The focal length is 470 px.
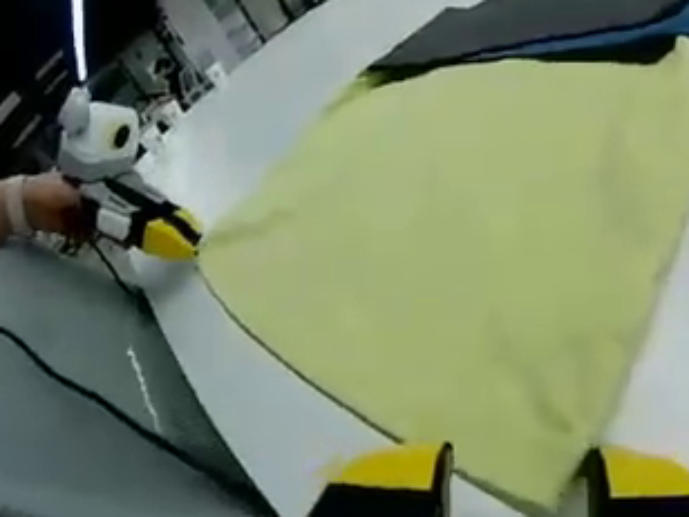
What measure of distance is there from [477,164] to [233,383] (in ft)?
0.559

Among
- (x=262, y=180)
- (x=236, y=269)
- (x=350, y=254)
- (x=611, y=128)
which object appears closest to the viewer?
(x=611, y=128)

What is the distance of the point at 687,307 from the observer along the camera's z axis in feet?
0.365

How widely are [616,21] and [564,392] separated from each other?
254 millimetres

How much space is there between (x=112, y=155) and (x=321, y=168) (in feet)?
0.712

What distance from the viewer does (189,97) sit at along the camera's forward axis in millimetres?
4734

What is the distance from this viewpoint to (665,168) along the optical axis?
14.8cm

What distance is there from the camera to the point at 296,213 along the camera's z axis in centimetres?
32.5

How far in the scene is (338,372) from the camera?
191 millimetres

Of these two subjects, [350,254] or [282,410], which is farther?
[350,254]

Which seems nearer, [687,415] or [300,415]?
[687,415]

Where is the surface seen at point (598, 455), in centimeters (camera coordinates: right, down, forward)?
(5.4, 4.7, 9.0)

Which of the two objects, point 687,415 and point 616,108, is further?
point 616,108

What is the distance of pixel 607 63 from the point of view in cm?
22.5

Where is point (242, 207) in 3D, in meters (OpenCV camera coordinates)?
(-0.092, -0.043, 0.411)

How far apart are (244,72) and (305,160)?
1.137m

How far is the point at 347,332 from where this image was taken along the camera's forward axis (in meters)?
0.205

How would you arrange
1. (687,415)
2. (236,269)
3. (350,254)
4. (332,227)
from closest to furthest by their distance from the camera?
(687,415) → (350,254) → (332,227) → (236,269)

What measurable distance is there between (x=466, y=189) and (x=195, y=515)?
196mm

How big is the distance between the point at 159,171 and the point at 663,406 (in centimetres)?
101.2

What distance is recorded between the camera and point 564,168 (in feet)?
0.615

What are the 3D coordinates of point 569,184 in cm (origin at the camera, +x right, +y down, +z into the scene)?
(9.3, -3.1, 17.9)

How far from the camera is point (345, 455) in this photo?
0.160m
